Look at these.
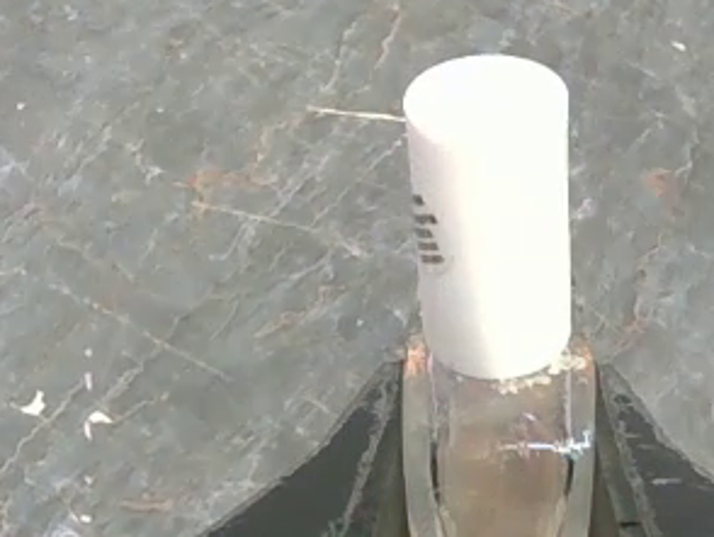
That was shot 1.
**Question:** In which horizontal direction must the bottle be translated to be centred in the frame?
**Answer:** left

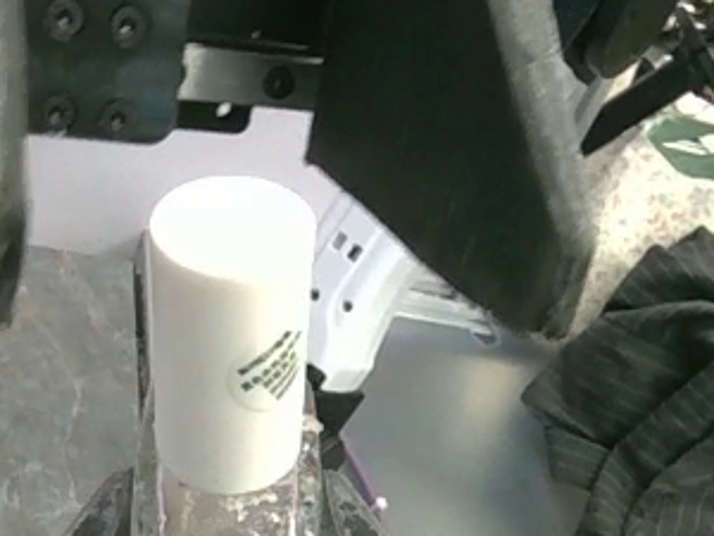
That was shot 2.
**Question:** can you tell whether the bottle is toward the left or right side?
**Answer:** left

